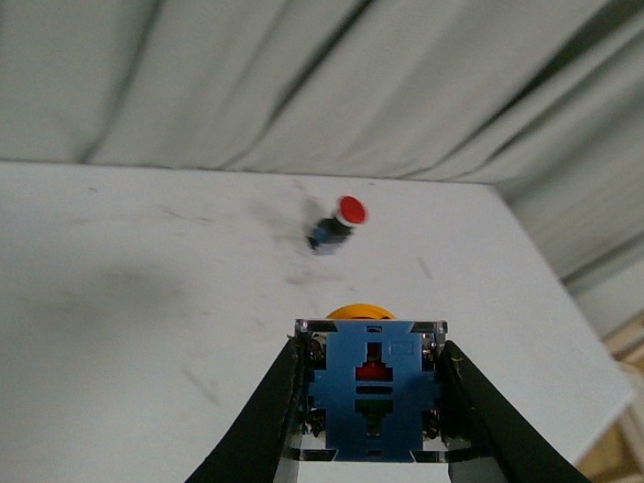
From this vantage point, how far off is point <123, 212>? 416 millimetres
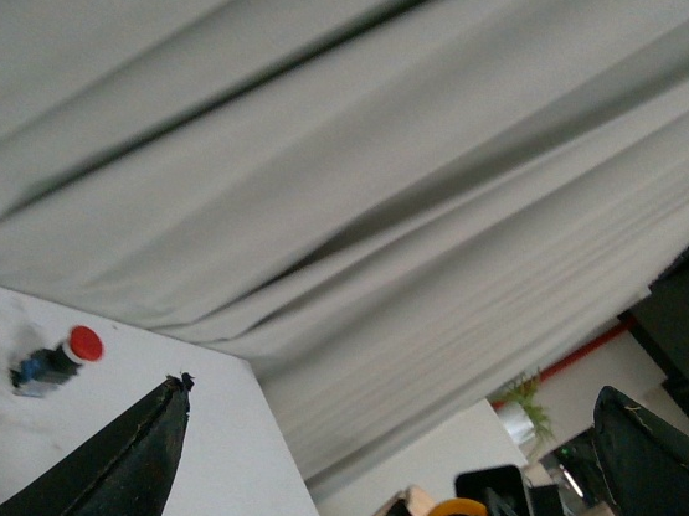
From this vantage point, how far off is point <103, 484>? 69 millimetres
